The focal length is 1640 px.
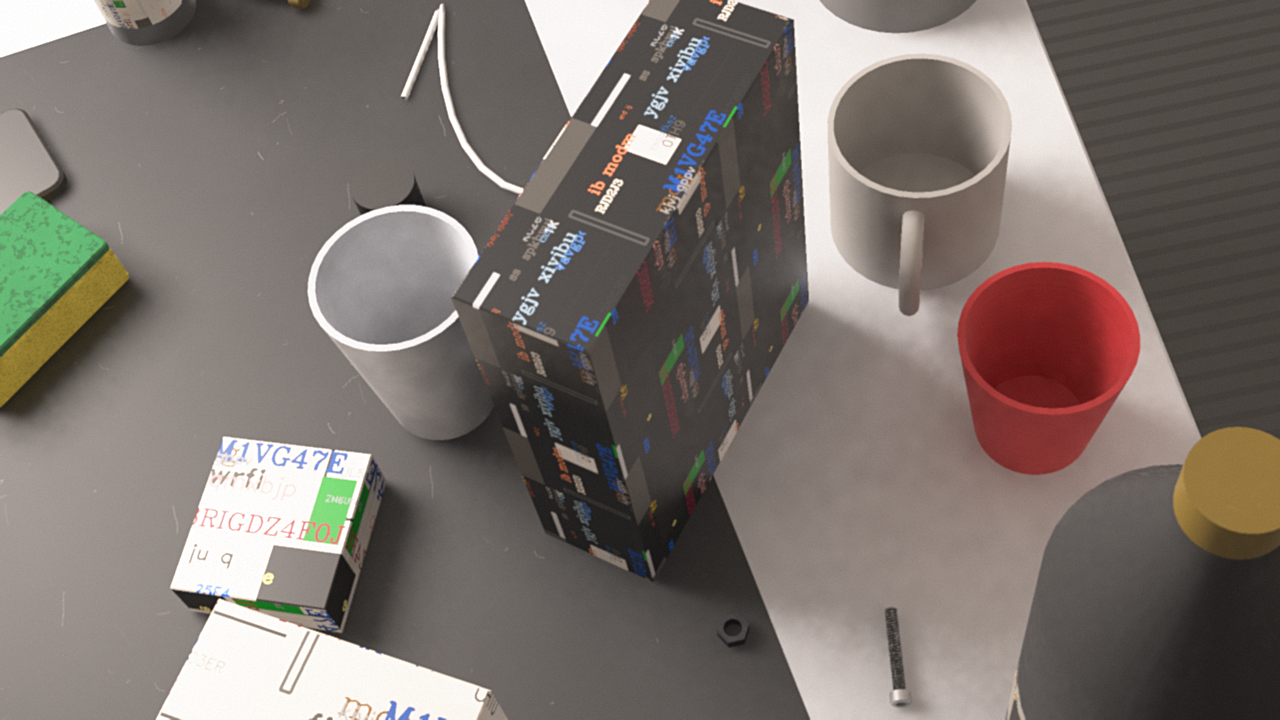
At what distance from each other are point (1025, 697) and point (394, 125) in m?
0.518

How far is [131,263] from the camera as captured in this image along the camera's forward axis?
0.885m

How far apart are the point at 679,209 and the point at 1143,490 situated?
214 mm

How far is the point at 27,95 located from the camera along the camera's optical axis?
95.7cm

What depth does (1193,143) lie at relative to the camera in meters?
1.696

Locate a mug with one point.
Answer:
[916,150]

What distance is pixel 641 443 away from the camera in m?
0.665

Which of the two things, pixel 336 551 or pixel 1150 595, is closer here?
pixel 1150 595

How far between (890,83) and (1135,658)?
416mm

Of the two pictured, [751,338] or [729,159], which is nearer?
[729,159]

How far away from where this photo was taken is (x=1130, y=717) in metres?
0.463

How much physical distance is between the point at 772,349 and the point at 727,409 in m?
0.049

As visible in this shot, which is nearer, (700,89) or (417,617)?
(700,89)

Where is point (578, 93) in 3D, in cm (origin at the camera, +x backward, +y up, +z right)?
(-90.9, 14.8, -3.4)

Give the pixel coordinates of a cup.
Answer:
(1044, 362)

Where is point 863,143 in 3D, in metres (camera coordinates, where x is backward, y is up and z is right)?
(-0.837, 0.111, 0.114)

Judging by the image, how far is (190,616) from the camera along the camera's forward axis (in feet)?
2.539

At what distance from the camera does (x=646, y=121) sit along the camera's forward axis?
62.7cm

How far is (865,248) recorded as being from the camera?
0.804 metres
